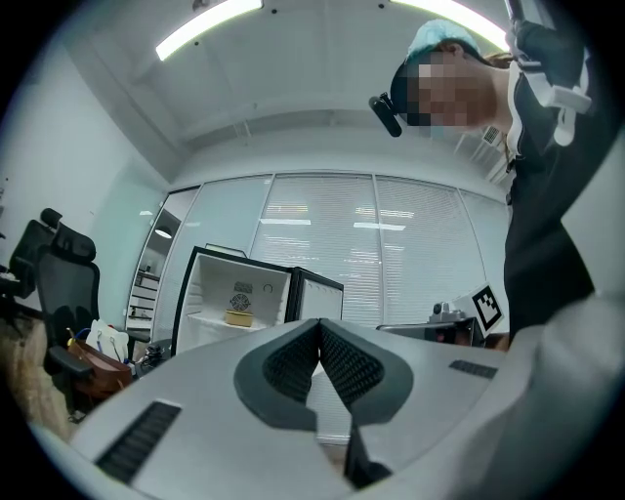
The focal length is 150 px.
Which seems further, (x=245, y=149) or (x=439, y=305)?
(x=245, y=149)

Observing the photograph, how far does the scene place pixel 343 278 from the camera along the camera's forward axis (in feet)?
3.529

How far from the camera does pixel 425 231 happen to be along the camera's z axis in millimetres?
1160

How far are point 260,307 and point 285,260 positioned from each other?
0.522 meters

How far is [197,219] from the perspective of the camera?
4.821 ft

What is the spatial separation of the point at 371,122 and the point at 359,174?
49.84 inches

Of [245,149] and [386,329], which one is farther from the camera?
[245,149]

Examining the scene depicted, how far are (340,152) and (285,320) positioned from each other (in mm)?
1895

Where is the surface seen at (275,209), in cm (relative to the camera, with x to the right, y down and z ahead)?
(-39.2, -38.9, 139.0)

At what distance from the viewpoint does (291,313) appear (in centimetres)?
51.8

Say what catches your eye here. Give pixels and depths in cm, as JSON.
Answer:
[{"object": "yellow container", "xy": [239, 317], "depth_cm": 50.2}]

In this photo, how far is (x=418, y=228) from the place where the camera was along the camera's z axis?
1.181 meters

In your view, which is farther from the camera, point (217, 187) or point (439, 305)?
point (217, 187)

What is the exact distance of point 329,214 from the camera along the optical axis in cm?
131.0

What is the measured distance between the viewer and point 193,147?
2.107 meters

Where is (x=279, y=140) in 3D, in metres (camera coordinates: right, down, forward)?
(-0.544, -1.642, 1.890)

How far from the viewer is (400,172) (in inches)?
56.97

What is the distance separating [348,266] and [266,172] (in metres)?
1.435
